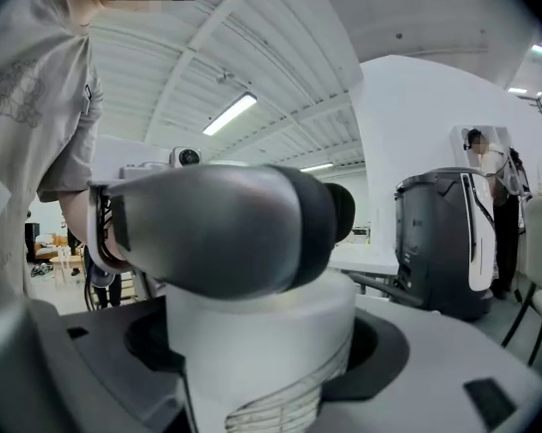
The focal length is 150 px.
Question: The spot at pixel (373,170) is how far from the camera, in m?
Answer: 1.359 m

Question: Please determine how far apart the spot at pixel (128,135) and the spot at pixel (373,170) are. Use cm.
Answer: 416.2 cm

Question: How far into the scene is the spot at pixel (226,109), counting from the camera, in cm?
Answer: 174.7 cm

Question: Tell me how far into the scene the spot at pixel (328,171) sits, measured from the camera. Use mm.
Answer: 4690 mm

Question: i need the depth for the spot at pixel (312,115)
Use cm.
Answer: 215.6 cm

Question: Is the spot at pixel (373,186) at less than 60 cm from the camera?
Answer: no

